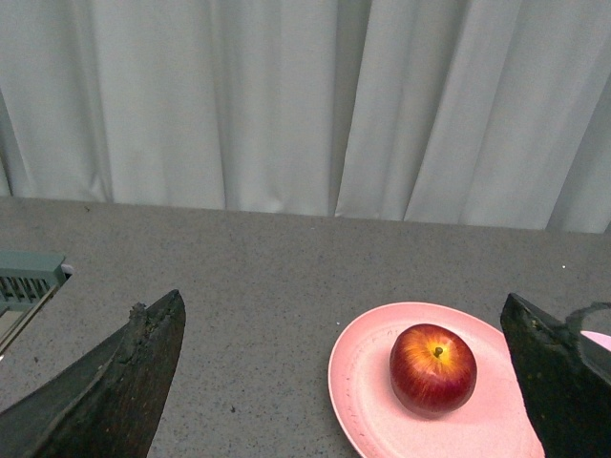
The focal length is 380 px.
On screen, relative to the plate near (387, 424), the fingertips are higher.
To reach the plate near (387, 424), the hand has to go right.
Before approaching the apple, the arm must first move 0.105 meters to the right and 0.204 meters down.
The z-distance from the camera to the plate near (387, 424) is 0.361 meters.
